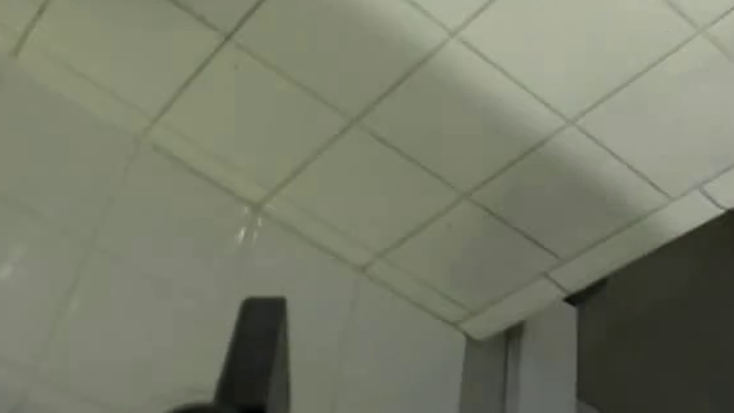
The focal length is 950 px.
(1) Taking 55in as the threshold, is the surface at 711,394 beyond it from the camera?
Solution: yes
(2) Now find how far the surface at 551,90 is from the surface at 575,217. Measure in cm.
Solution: ~13.4cm
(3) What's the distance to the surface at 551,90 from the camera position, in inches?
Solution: Estimated at 26.0in.
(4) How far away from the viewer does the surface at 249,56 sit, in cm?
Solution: The surface at 249,56 sits about 67.7cm away.
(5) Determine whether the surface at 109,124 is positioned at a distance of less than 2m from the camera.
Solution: yes
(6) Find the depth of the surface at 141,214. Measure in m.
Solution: Somewhere near 0.721m.
